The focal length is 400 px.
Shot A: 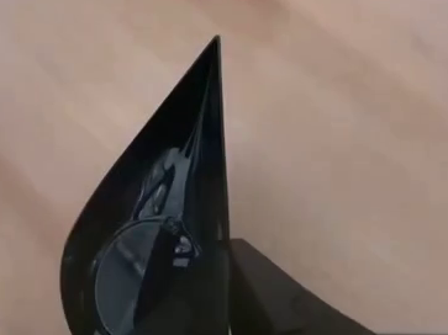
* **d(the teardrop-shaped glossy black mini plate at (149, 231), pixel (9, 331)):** 10 cm
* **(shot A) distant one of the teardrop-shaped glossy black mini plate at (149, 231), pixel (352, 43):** pixel (352, 43)
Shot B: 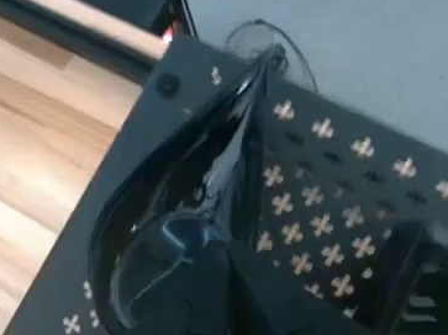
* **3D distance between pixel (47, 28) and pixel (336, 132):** 27 cm
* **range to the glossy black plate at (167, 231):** 14 cm
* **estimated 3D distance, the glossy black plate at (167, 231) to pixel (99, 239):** 3 cm
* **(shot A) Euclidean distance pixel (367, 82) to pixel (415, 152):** 3 cm
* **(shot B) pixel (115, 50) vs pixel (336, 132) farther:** pixel (115, 50)
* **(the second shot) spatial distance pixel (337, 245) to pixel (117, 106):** 22 cm
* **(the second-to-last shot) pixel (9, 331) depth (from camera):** 16 cm
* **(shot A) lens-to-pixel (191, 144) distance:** 11 cm
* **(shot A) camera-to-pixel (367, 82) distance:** 15 cm
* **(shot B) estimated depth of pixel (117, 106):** 31 cm
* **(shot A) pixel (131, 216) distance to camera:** 12 cm
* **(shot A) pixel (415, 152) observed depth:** 14 cm
